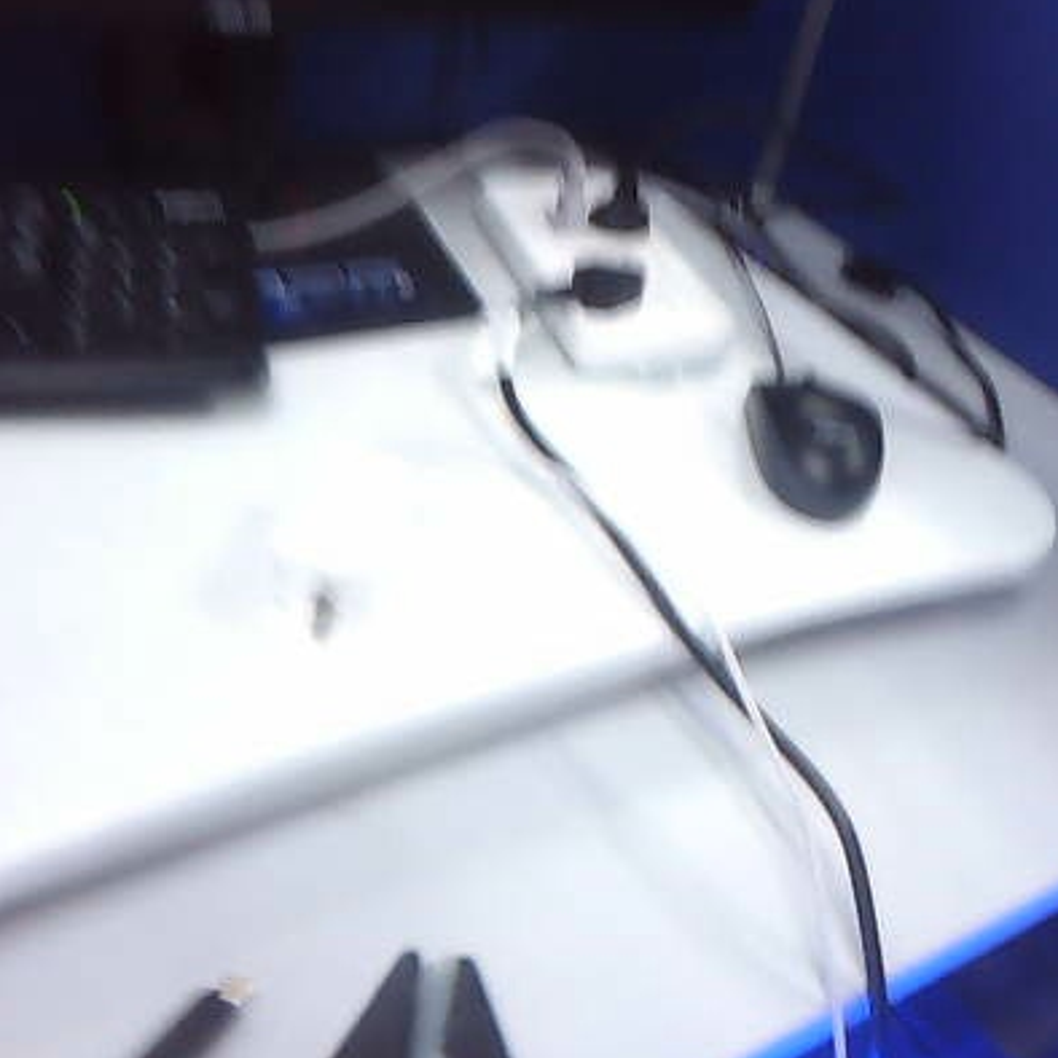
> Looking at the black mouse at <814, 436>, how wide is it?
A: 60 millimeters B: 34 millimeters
A
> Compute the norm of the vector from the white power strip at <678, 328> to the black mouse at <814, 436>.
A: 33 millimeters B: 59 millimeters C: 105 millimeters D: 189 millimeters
C
